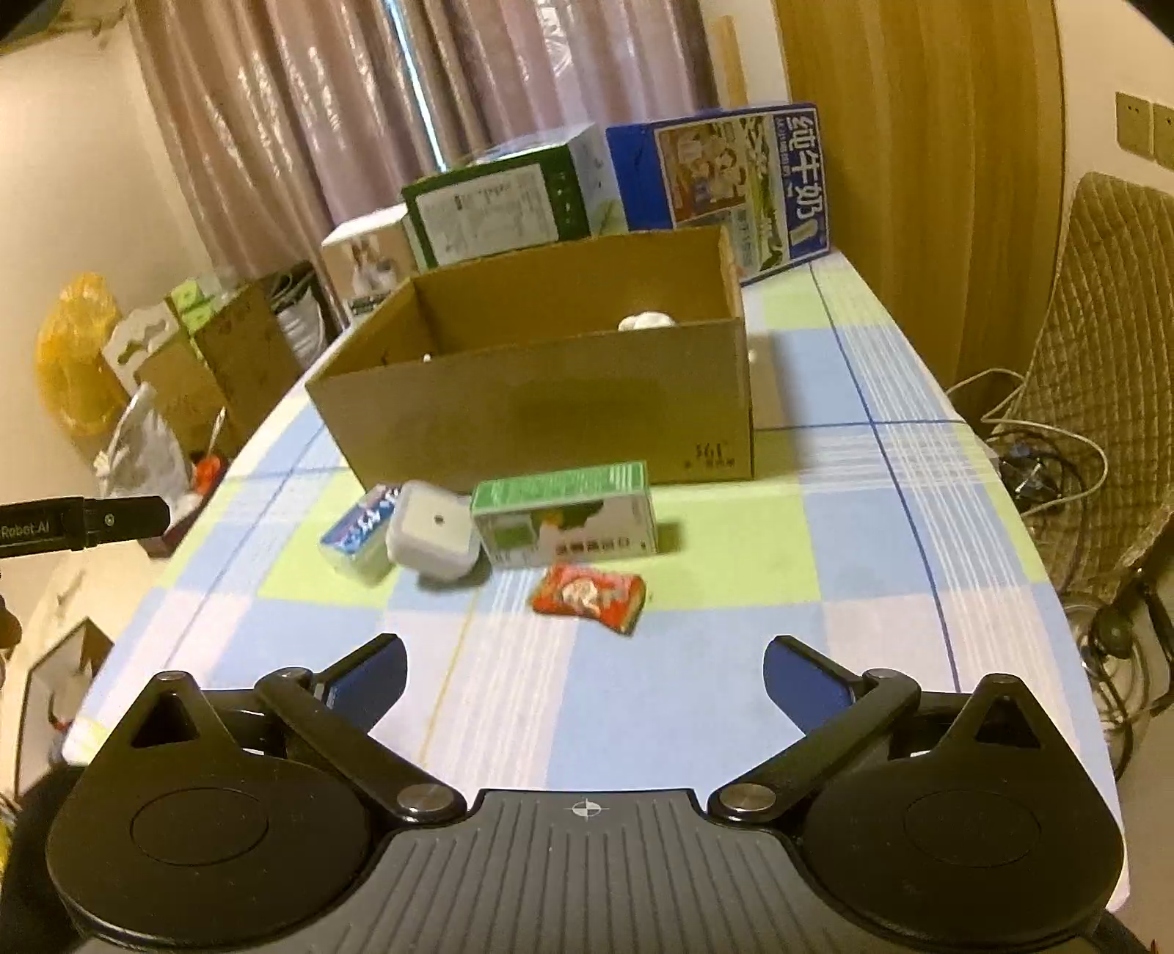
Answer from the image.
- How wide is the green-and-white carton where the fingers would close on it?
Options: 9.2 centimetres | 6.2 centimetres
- 6.2 centimetres
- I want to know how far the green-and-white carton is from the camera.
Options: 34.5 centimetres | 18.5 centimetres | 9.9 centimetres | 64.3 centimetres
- 34.5 centimetres
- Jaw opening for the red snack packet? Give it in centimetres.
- 3.3 centimetres.
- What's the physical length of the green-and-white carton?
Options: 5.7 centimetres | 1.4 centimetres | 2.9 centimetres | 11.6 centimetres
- 11.6 centimetres
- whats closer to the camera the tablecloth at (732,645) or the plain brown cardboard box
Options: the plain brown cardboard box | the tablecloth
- the tablecloth
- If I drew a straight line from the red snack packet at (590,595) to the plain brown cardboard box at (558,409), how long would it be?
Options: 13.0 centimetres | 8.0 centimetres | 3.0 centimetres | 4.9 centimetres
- 13.0 centimetres
